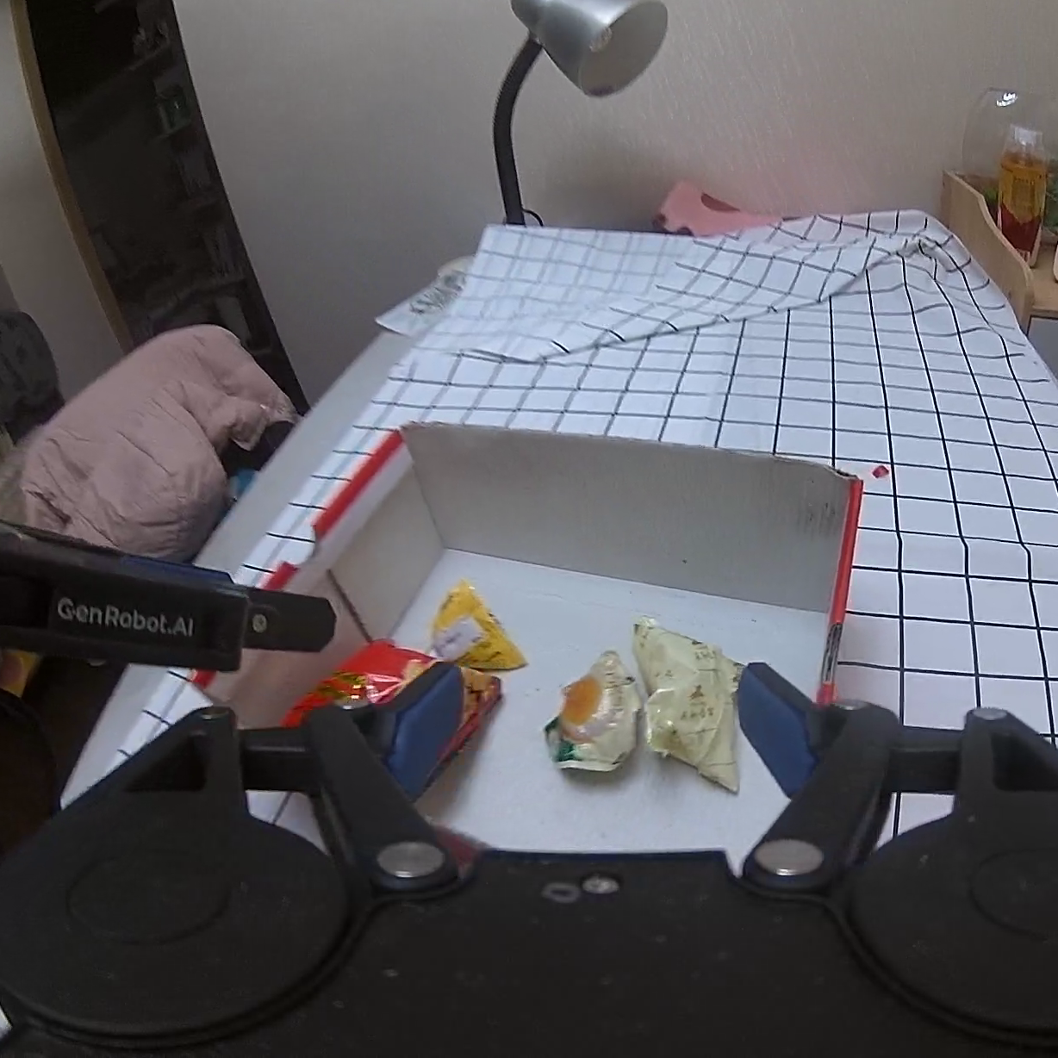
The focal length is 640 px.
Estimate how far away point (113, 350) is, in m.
1.62
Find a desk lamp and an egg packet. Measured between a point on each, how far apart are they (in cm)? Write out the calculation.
Desk lamp: at (599, 37), depth: about 51.2 cm
Egg packet: at (589, 733), depth: about 30.2 cm
Gap across the image: about 59.3 cm
Depth gap = 51.2 - 30.2 = 21.0 cm
Straight-line distance = sqrt(gap across the image^2 + depth gap^2) = sqrt(59.3^2 + 21.0^2) = 62.9 cm
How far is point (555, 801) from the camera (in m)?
0.31
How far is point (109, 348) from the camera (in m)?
1.60
